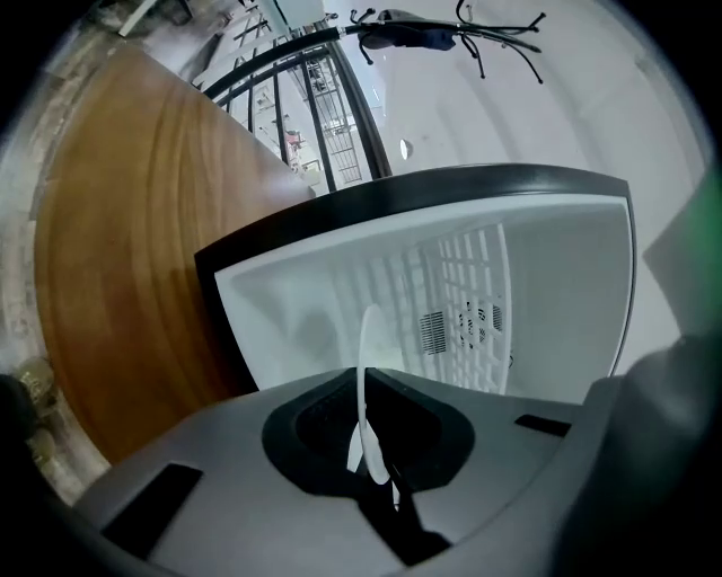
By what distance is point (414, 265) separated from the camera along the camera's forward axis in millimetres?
296

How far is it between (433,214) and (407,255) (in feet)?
0.694

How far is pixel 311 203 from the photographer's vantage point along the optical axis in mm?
91

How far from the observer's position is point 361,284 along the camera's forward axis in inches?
12.21

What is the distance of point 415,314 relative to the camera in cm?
31.6

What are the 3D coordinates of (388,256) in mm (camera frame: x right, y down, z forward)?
(49, -58, 297)

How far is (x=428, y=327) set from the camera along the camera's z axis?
31.9 cm

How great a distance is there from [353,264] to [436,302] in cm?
17.0

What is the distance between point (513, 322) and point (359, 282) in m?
0.347

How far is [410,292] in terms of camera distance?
308 mm

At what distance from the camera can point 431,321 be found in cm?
31.6

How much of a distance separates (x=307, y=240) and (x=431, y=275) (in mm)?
257

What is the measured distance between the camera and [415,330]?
0.323m

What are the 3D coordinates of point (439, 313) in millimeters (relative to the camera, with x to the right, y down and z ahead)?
(151, 48, 311)

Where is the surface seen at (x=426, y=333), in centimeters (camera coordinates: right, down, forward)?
(13.1, 8.8, 32.2)

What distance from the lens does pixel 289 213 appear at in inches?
3.68
